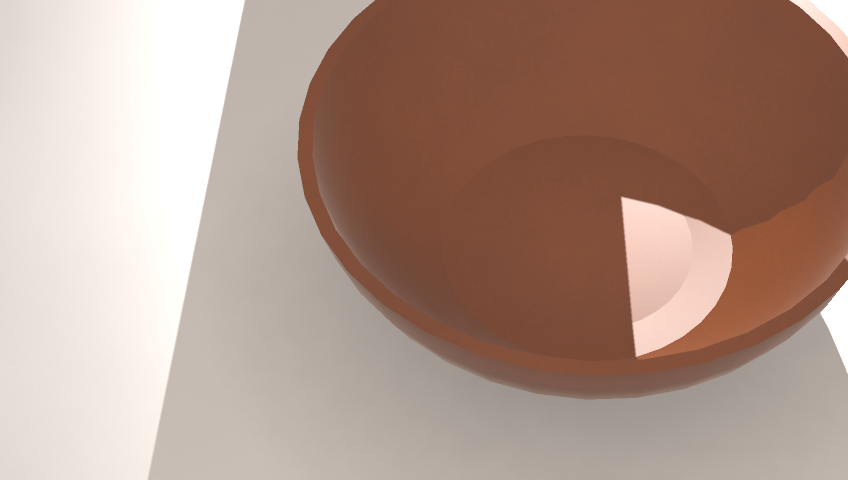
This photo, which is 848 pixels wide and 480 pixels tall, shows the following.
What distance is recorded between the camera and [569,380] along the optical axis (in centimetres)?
28.7

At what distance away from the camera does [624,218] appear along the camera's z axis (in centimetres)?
35.2

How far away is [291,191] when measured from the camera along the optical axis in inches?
14.43

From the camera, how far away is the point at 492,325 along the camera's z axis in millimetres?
335

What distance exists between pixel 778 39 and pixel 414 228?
3.47 inches

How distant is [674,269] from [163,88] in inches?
5.21

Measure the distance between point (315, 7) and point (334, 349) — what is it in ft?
0.344

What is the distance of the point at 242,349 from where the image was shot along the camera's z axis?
340mm

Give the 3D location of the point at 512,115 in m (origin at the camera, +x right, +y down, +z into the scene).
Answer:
(0.020, -0.028, 0.366)

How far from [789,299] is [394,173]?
0.291ft

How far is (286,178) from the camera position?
1.211 ft

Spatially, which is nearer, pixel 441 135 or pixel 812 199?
pixel 812 199

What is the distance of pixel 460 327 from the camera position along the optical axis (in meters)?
0.330

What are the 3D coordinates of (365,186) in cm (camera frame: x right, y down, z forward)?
(-1.2, -1.1, 34.0)

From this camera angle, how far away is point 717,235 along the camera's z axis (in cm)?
34.8

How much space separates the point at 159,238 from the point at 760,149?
134mm

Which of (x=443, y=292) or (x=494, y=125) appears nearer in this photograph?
(x=443, y=292)

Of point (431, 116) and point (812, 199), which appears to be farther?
point (431, 116)

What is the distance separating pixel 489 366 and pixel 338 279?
69 millimetres

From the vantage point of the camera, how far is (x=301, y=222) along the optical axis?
36.1cm

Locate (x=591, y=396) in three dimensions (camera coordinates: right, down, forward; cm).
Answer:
(3.1, 2.9, 29.6)
